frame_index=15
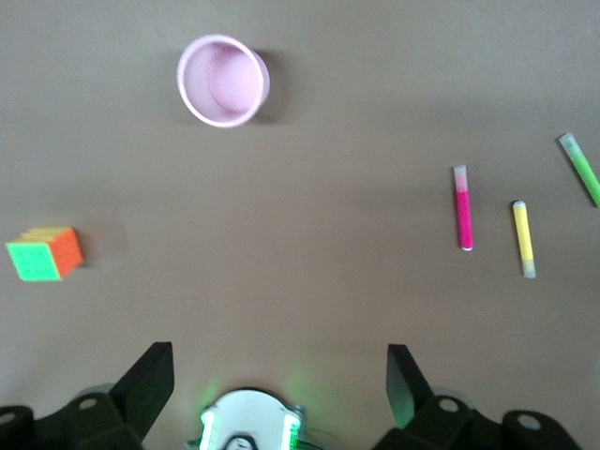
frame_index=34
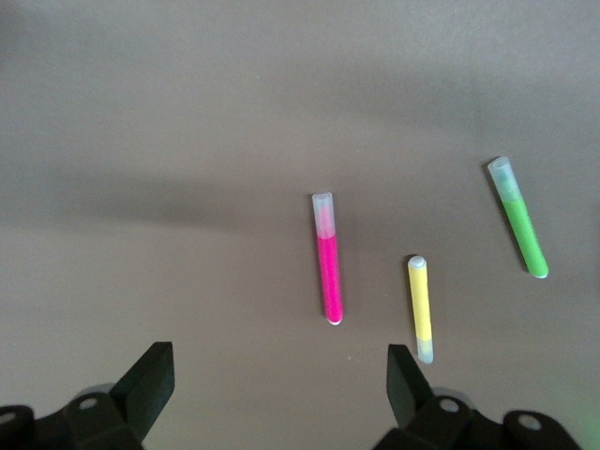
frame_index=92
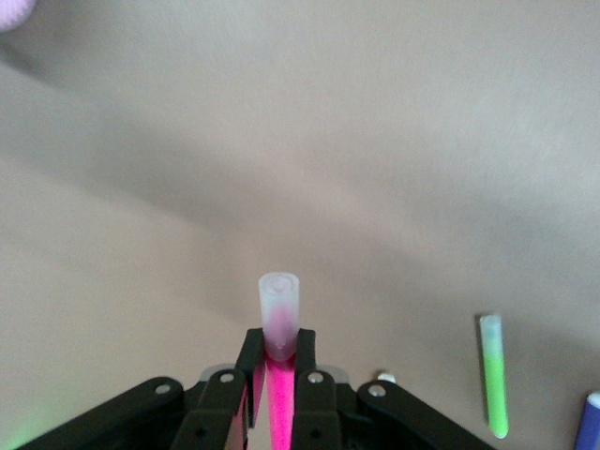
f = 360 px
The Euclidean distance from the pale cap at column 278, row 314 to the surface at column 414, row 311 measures 8 in.
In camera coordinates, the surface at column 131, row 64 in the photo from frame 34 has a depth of 9 in.
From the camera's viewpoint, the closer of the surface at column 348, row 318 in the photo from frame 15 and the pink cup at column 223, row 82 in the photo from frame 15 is the pink cup at column 223, row 82 in the photo from frame 15.
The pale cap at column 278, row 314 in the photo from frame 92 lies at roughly 6 in from the camera.
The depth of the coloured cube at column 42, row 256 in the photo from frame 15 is 20 in.
